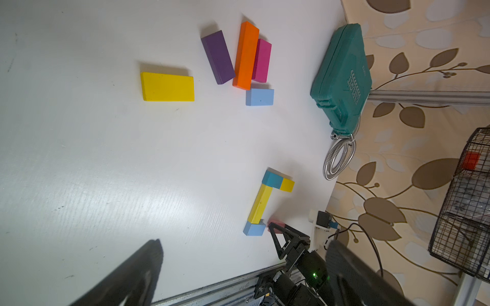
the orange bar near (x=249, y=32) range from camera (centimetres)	26.3
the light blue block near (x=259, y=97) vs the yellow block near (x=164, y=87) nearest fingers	yellow block
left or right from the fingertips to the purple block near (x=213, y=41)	left
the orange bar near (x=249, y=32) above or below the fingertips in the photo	above
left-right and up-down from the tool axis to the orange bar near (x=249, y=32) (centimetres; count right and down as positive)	[0.7, -12.3]
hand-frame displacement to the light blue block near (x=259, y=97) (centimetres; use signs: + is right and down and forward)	[2.7, -3.2, 25.4]
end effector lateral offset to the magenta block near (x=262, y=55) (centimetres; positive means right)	3.1
